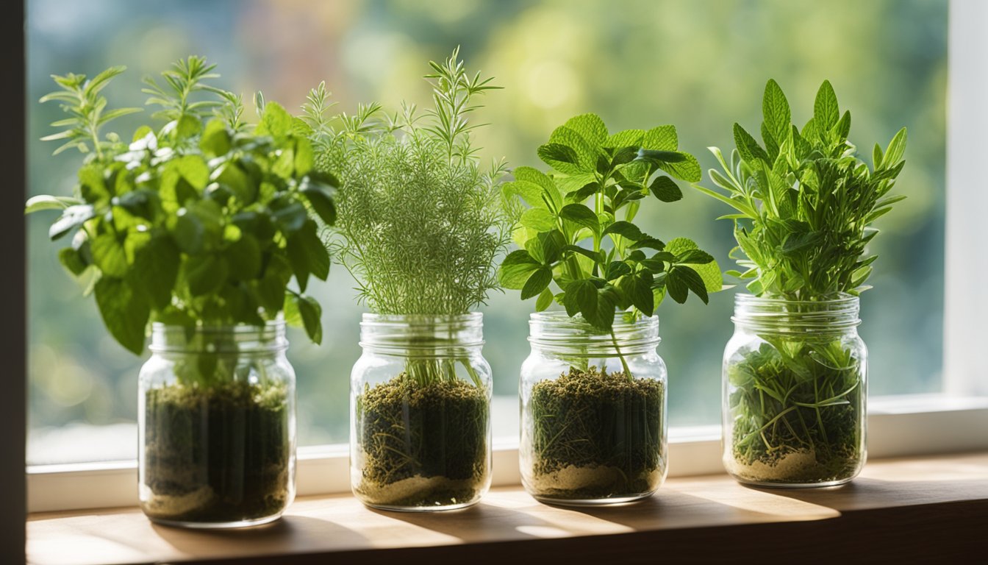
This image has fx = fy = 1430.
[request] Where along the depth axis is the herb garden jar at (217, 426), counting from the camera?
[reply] Approximately 90.3 cm
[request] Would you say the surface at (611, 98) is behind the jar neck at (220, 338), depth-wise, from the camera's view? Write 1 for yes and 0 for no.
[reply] 1
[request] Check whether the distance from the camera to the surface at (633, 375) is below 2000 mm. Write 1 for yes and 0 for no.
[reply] 1
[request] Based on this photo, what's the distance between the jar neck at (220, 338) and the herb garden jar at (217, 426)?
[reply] Approximately 5.5 cm
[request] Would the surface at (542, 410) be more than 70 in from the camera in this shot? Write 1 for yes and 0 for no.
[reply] 0
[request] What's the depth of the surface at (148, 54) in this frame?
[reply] Approximately 105.8 cm
